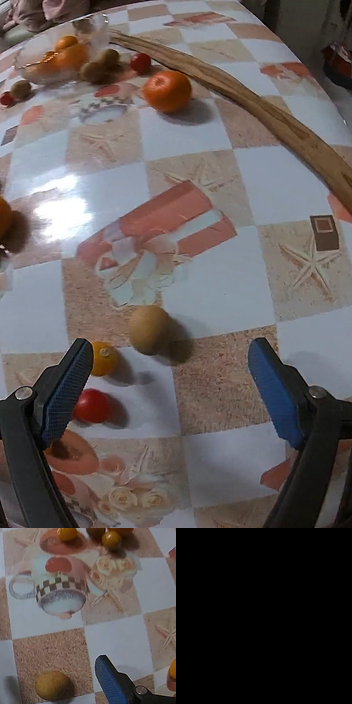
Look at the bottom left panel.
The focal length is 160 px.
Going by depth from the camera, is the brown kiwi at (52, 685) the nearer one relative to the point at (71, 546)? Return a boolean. True
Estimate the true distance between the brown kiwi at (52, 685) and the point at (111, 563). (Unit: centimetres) 13.4 cm
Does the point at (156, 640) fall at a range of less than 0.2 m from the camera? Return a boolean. True
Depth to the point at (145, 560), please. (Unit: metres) 0.185 m
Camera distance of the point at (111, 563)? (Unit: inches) 6.8 in
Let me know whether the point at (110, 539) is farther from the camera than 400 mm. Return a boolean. False
